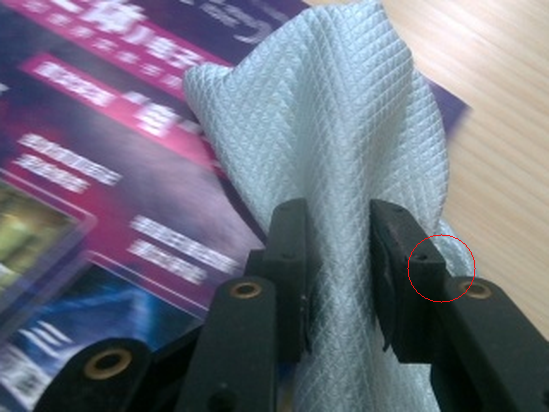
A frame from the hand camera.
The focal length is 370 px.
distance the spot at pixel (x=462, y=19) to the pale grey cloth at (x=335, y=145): 13.9cm
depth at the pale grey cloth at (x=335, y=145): 8.7cm
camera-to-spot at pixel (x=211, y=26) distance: 15.0cm
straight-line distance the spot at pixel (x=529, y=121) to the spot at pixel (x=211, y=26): 13.9cm
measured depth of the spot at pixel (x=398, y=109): 9.9cm
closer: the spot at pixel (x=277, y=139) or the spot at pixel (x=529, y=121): the spot at pixel (x=277, y=139)
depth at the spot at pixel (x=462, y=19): 17.4cm
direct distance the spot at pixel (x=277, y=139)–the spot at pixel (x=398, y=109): 3.4cm
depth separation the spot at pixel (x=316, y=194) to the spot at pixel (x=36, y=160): 3.5cm
